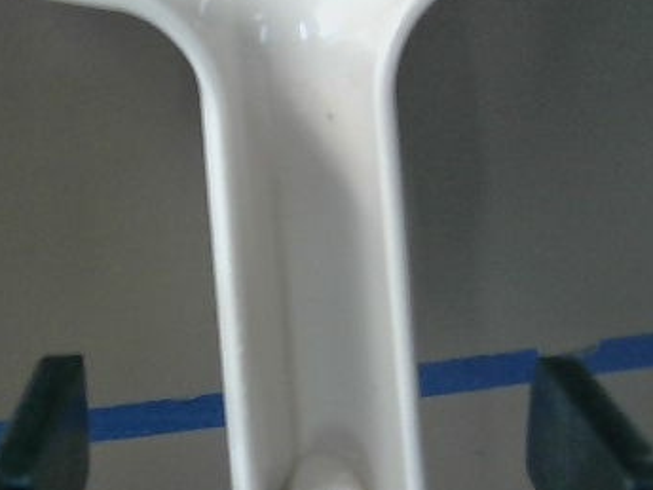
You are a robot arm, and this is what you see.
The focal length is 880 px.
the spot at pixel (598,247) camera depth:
24.6 centimetres
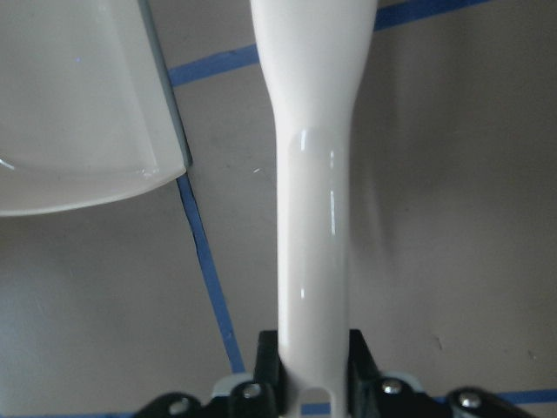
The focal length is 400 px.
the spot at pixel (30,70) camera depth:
24.6 centimetres
